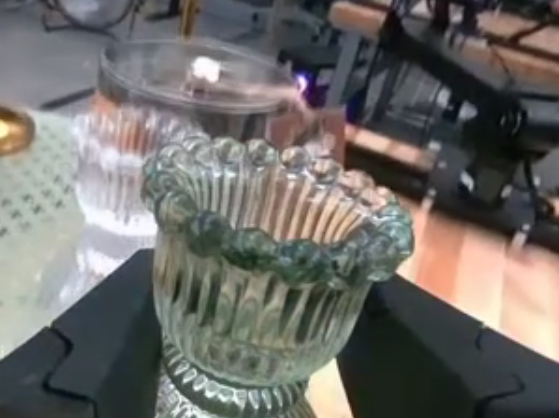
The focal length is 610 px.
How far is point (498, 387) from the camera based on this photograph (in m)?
0.065

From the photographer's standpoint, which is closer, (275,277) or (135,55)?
(275,277)

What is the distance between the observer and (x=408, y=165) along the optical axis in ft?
2.748

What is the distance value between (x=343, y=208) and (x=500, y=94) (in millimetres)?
694

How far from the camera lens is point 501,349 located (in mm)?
74

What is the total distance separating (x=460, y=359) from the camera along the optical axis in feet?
0.233

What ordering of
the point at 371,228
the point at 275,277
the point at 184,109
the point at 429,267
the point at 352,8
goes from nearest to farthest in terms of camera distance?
the point at 275,277 < the point at 371,228 < the point at 184,109 < the point at 429,267 < the point at 352,8

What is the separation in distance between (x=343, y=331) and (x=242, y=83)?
0.139 meters

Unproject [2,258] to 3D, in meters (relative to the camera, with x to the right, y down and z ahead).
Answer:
(-0.112, 0.020, 0.234)

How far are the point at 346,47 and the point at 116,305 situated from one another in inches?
92.40

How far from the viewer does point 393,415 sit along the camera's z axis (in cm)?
8.4

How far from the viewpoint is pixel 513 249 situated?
2.481ft

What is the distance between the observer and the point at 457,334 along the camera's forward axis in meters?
0.077

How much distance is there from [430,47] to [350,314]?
2.618 ft

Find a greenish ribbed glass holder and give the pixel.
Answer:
(270, 293)

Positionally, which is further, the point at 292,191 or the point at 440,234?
the point at 440,234

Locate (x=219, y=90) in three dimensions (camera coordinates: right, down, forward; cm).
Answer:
(-2.1, -4.0, 20.1)

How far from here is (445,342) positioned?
0.246 feet
